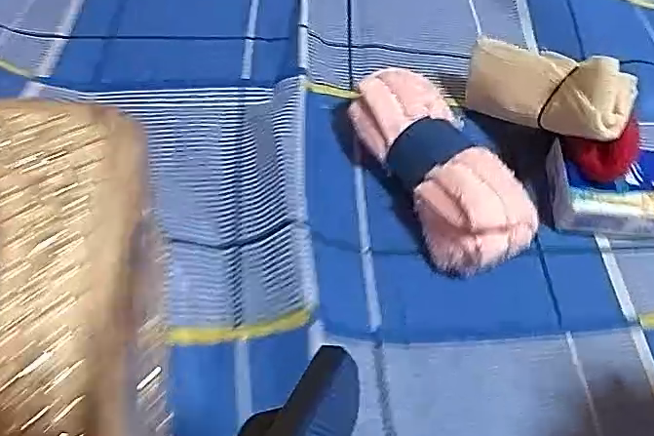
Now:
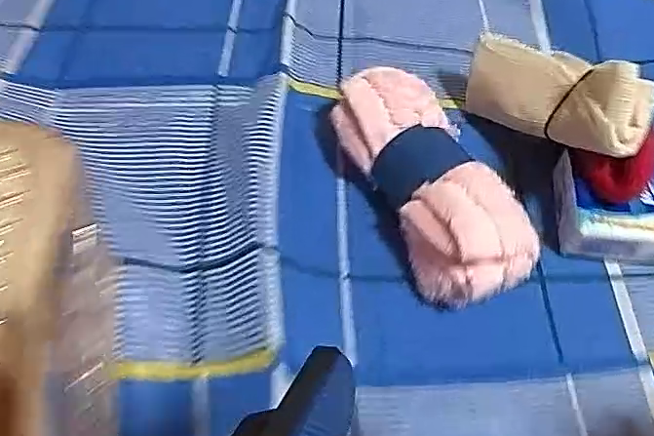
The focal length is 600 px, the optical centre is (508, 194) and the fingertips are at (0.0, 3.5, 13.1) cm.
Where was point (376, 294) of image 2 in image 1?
[394, 266]
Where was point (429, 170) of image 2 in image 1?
[439, 154]
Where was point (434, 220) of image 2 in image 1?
[446, 197]
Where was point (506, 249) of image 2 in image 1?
[510, 219]
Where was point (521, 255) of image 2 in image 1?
[523, 225]
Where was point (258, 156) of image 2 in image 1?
[285, 147]
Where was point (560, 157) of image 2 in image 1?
[552, 145]
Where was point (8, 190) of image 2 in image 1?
[89, 157]
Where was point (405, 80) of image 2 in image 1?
[414, 78]
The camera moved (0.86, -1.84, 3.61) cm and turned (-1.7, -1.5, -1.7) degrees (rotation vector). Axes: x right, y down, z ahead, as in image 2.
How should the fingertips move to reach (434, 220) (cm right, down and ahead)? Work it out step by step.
Same point in image 1: (446, 197)
Lens distortion: small
Corrected for the turn = (446, 197) rotated by (1.7, 1.5, 1.7) degrees = (462, 178)
Disparity in y = 178 - 220 = -42 px
Pixels from centre = 178 - 194 = -16 px
Depth = (focal length * move down - pixels from centre * move ahead) / disparity = (600 * (-1.84) - (-16) * 3.61) / (-42) = (-1104 - (-57.76)) / (-42) = -1046.24 / (-42) = 24.9 cm
Right of the camera = (x - centre x) * depth / focal length = (434 - 508) * 24.9 / 600 = -3.1 cm
Down from the camera = (y - centre y) * depth / focal length = (220 - 194) * 24.9 / 600 = 1.1 cm
Offset = (right, down, depth) - fingertips = (-3.1, 1.1, 24.9) - (0.0, 3.5, 13.1) = (-3.1, -2.4, 11.8) cm
Between the fingers? no
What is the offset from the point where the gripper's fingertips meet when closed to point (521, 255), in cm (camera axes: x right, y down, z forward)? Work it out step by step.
Same point in image 1: (523, 225)
Lens distortion: small
Corrected for the turn = (523, 225) rotated by (1.7, 1.5, 1.7) degrees = (538, 208)
Disparity in y = 208 - 255 = -47 px
Pixels from centre = 208 - 194 = 14 px
Depth = (focal length * move down - pixels from centre * move ahead) / disparity = (600 * (-1.84) - 14 * 3.61) / (-47) = (-1104 - 50.54) / (-47) = -1154.54 / (-47) = 24.6 cm
Right of the camera = (x - centre x) * depth / focal length = (521 - 508) * 24.6 / 600 = 0.5 cm
Down from the camera = (y - centre y) * depth / focal length = (255 - 194) * 24.6 / 600 = 2.5 cm
Offset = (right, down, depth) - fingertips = (0.5, 2.5, 24.6) - (0.0, 3.5, 13.1) = (0.5, -1.0, 11.5) cm
Between the fingers? no
